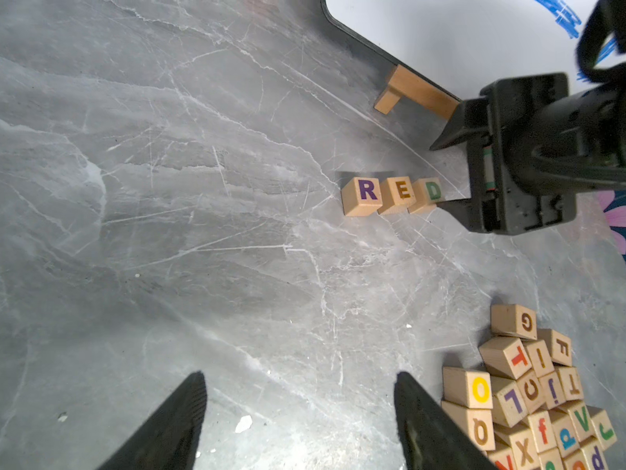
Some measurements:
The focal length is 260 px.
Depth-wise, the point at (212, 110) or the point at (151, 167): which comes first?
point at (151, 167)
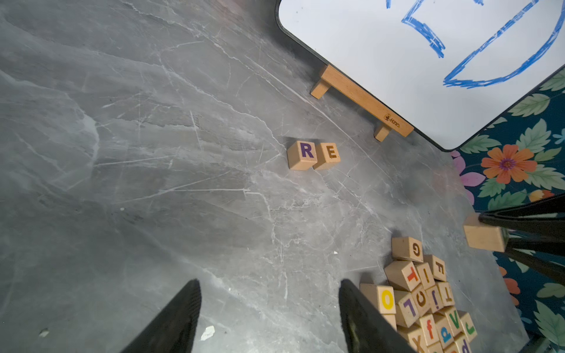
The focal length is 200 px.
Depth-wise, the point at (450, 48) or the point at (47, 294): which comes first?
point at (47, 294)
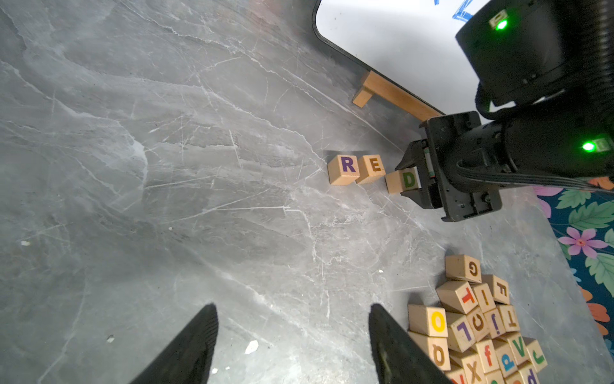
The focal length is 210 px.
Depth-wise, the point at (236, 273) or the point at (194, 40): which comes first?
point at (236, 273)
